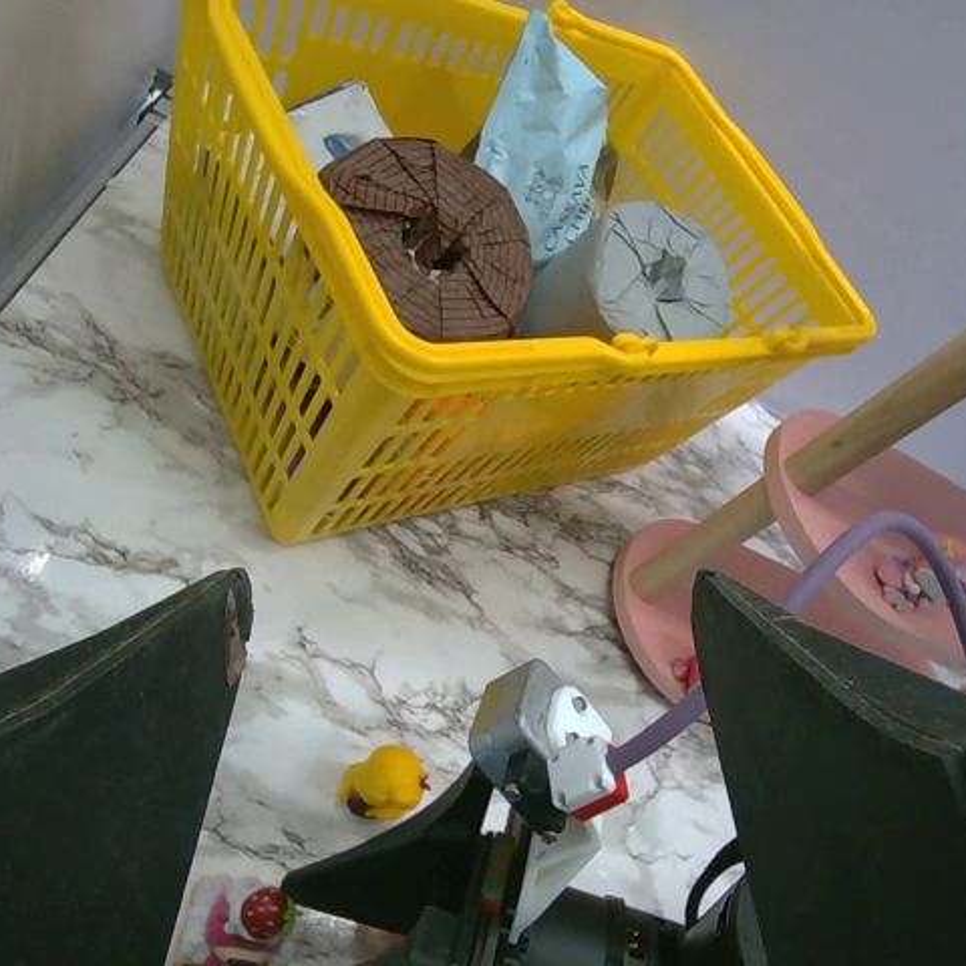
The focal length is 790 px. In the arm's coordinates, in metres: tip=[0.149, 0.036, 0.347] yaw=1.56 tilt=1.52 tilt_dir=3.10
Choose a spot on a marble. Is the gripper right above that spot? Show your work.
Marble: pixel (61, 488)
Spot straight below the gripper: (144, 886)
Offset right in the image ≈ -0.100 m
Offset up in the image ≈ 0.206 m
Image right, in the arm's axes = (cos(yaw), sin(yaw)) = (cos(1.56), sin(1.56)) = (0.011, 1.000)
Image up, in the arm's axes = (-sin(yaw), cos(yaw)) = (-1.000, 0.011)
Move = offset right × image right + offset up × image up = -0.100 × (0.011, 1.000) + 0.206 × (-1.000, 0.011) = (-0.207, -0.098) m
Target = tip + move = (0.149, 0.036) + (-0.207, -0.098) = (-0.058, -0.062) m
Distance to move = √((-0.207)² + (-0.098)²) = 0.229 m
Lined up (within 0.02 m)? 0.229 ≥ 0.02, so no
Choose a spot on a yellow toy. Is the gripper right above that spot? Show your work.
Yellow toy: pixel (383, 785)
Spot straight below the gripper: (144, 886)
Offset right in the image ≈ 0.101 m
Offset up in the image ≈ 0.051 m
Image right, in the arm's axes = (cos(yaw), sin(yaw)) = (cos(1.56), sin(1.56)) = (0.011, 1.000)
Image up, in the arm's axes = (-sin(yaw), cos(yaw)) = (-1.000, 0.011)
Move = offset right × image right + offset up × image up = 0.101 × (0.011, 1.000) + 0.051 × (-1.000, 0.011) = (-0.050, 0.102) m
Target = tip + move = (0.149, 0.036) + (-0.050, 0.102) = (0.099, 0.138) m
Distance to move = √((-0.050)² + 0.102²) = 0.114 m
Lined up (within 0.02 m)? 0.114 ≥ 0.02, so no
